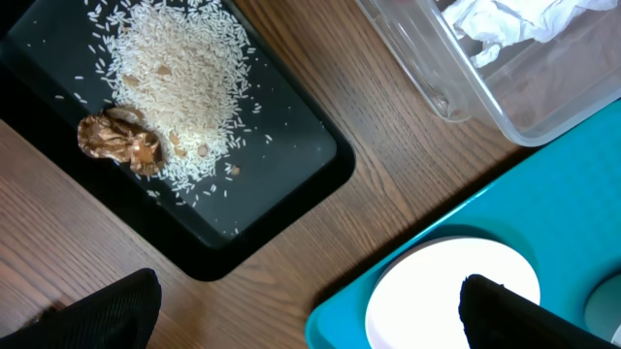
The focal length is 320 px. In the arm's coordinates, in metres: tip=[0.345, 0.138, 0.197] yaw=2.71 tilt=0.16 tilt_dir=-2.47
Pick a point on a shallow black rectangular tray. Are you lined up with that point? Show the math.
Shallow black rectangular tray: pixel (290, 166)
Going straight down, the gripper lands at: (295, 144)
Gap right in the picture ≈ -0.005 m
Gap up in the picture ≈ -0.021 m
Picture right, in the arm's axes = (cos(yaw), sin(yaw)) = (cos(2.71), sin(2.71)) = (-0.908, 0.418)
Picture up, in the arm's axes = (-sin(yaw), cos(yaw)) = (-0.418, -0.908)
Move = gap right * picture right + gap up * picture up = -0.005 * (-0.908, 0.418) + (-0.021) * (-0.418, -0.908) = (0.013, 0.017) m
Goal = tip + move = (0.345, 0.138) + (0.013, 0.017) = (0.358, 0.155) m
Length of the move = sqrt(0.013^2 + 0.017^2) = 0.021 m
Lined up (within 0.02 m)? 0.021 >= 0.02, so no
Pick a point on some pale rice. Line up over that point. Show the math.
Pale rice: pixel (179, 79)
Going straight down, the gripper lands at: (295, 144)
Gap right in the picture ≈ -0.095 m
Gap up in the picture ≈ 0.056 m
Picture right, in the arm's axes = (cos(yaw), sin(yaw)) = (cos(2.71), sin(2.71)) = (-0.908, 0.418)
Picture up, in the arm's axes = (-sin(yaw), cos(yaw)) = (-0.418, -0.908)
Move = gap right * picture right + gap up * picture up = -0.095 * (-0.908, 0.418) + 0.056 * (-0.418, -0.908) = (0.063, -0.091) m
Goal = tip + move = (0.345, 0.138) + (0.063, -0.091) = (0.408, 0.047) m
Length of the move = sqrt(0.063^2 + (-0.091)^2) = 0.111 m
Lined up to begin with (within 0.02 m)? 0.111 >= 0.02, so no
